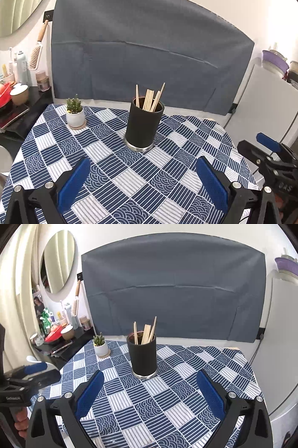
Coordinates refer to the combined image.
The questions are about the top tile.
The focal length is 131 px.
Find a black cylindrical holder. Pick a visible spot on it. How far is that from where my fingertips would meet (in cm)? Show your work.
Where the fingertips would meet: pixel (142, 154), depth ≈ 13.1 cm
Black cylindrical holder: pixel (143, 126), depth ≈ 39.9 cm
Forward = object depth − fingertip depth = 39.9 − 13.1 = 26.8 cm
Right of the fingertips ≈ 0.2 cm
Down from the fingertips ≈ -1.7 cm
Straight-line distance = √(forward² + right² + down²) = √(26.8² + 0.2² + (-1.7)²) = 26.9 cm
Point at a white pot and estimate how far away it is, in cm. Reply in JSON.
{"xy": [75, 113], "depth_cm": 44.3}
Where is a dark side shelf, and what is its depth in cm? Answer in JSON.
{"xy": [36, 104], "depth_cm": 44.5}
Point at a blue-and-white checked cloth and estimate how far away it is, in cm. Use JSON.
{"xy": [122, 180], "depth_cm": 35.0}
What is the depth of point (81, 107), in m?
0.449
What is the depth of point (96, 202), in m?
0.276
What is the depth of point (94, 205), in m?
0.268
